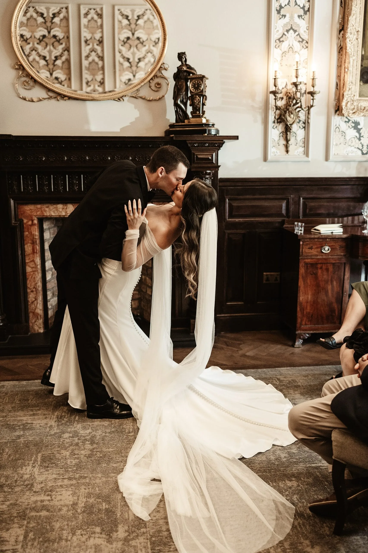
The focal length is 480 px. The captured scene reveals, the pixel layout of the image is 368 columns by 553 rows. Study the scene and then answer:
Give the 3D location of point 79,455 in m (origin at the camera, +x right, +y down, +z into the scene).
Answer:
(-0.58, 0.99, 2.66)

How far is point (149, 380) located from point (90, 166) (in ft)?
6.98

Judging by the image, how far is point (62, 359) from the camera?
320 cm

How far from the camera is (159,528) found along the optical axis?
208cm

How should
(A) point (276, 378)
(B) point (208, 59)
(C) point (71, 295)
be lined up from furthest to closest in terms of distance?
1. (B) point (208, 59)
2. (A) point (276, 378)
3. (C) point (71, 295)

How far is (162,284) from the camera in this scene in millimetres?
3156

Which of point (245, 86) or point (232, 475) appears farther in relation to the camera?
point (245, 86)

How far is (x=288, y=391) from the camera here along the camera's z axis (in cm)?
347

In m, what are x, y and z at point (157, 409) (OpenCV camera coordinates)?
(-0.16, 0.80, 2.90)

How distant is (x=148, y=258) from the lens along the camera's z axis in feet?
10.2

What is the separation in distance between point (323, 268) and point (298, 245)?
0.31 m

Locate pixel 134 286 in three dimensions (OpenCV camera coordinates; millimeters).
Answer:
(-335, 66, 3225)

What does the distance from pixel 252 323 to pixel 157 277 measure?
2032mm

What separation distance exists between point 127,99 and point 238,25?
1.24 m

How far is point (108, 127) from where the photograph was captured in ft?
14.5

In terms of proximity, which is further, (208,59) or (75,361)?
(208,59)

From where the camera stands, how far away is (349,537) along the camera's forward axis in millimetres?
2023

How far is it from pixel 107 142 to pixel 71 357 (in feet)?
6.59

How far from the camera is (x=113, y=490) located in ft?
7.70

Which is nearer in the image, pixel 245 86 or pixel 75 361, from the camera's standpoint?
pixel 75 361

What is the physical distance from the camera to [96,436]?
2.87m

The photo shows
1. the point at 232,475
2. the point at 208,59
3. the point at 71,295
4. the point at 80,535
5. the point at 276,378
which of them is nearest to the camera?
the point at 80,535

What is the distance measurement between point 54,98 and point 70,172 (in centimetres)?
68
